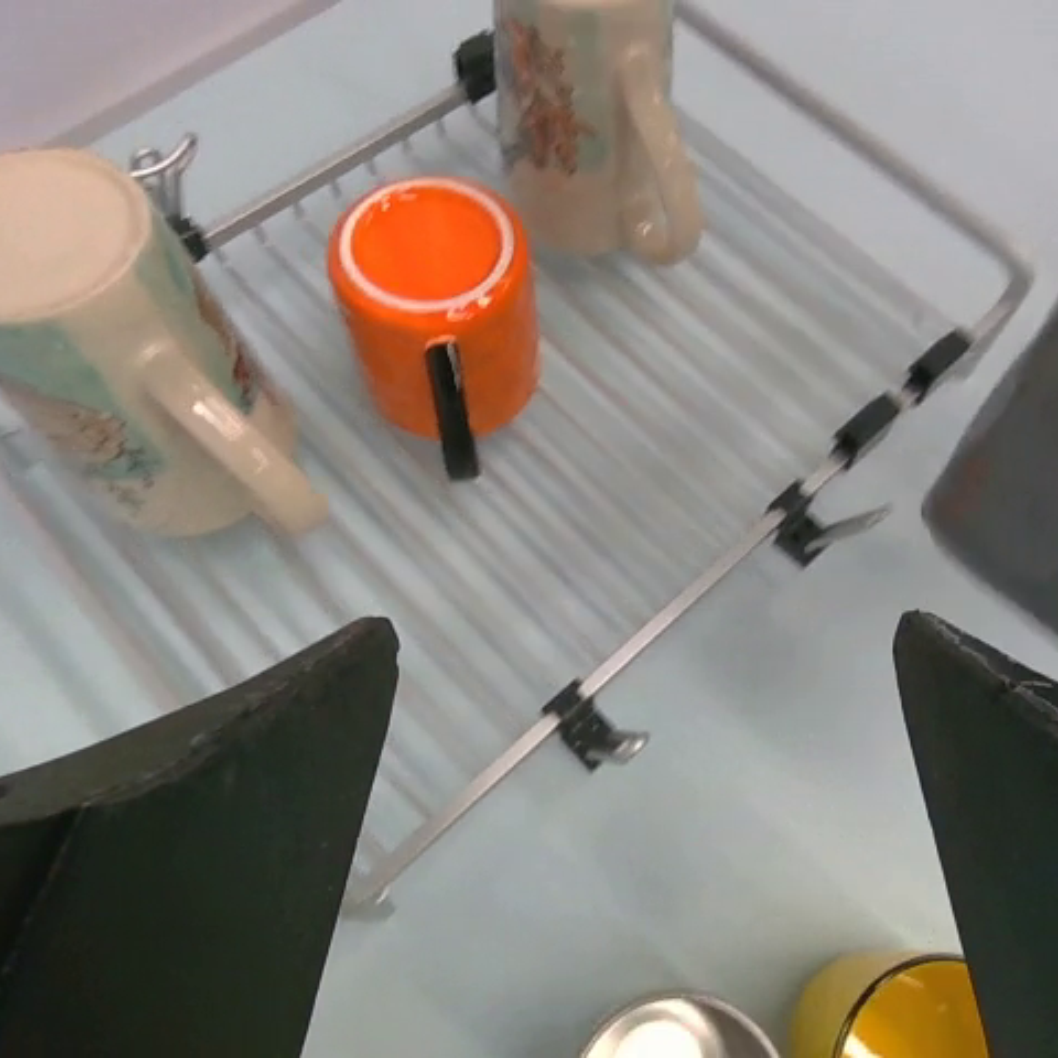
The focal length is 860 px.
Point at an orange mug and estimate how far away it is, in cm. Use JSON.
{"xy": [428, 254], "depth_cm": 34.5}
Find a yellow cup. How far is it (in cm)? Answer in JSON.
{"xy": [873, 1003], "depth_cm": 29.6}
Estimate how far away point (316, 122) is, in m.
0.529
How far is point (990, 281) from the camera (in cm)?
52.4
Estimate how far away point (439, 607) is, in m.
0.416
